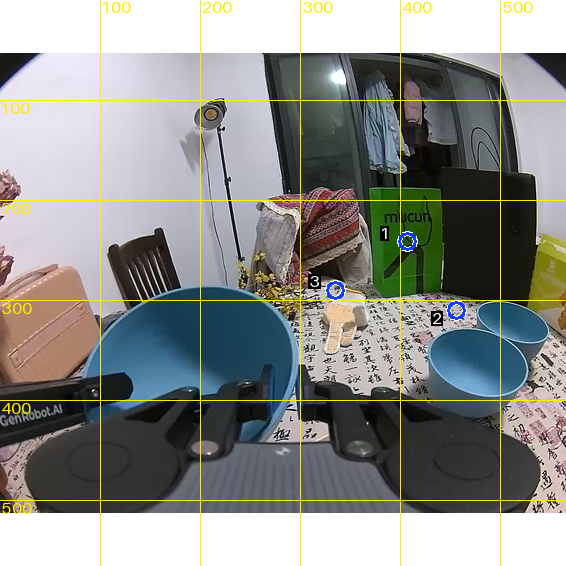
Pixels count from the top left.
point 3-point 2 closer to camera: Point 2
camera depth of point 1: 58 cm
